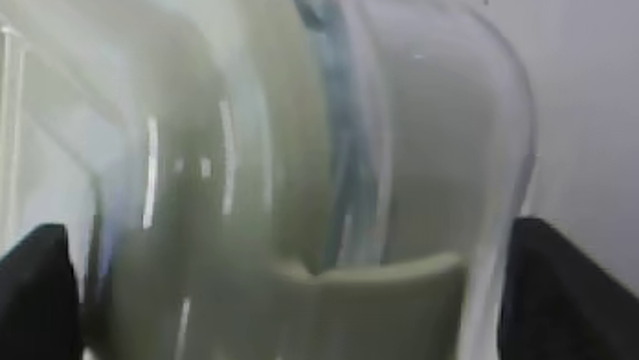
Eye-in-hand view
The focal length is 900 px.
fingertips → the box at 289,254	3.4 centimeters
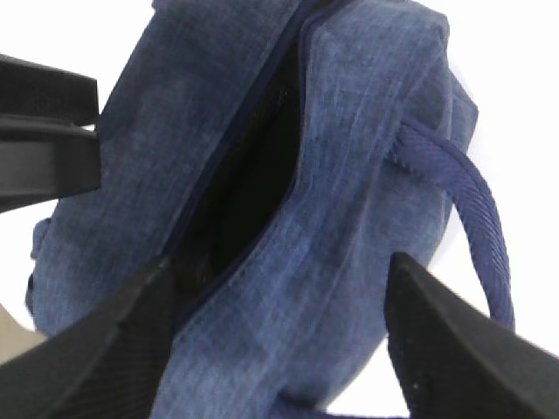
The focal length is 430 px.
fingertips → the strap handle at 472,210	7.1 centimeters
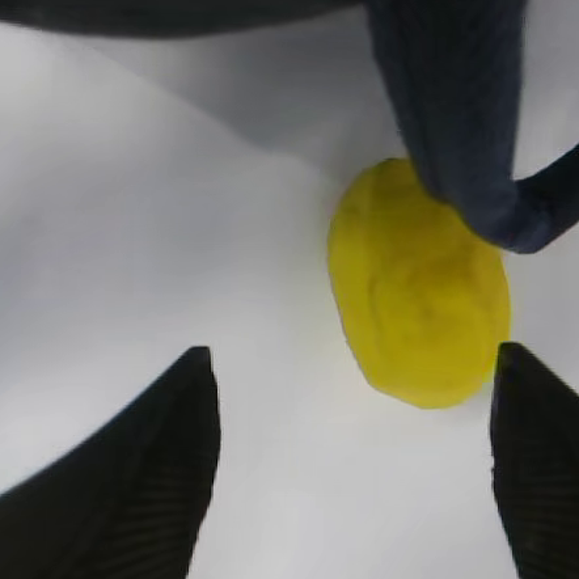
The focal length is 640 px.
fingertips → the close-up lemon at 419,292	5.9 centimeters
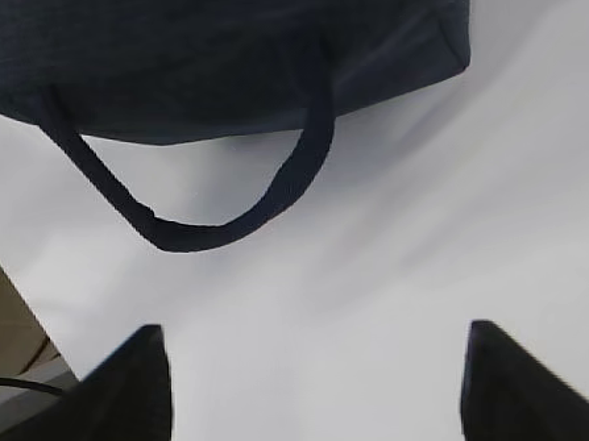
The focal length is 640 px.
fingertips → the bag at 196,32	18.0 centimeters
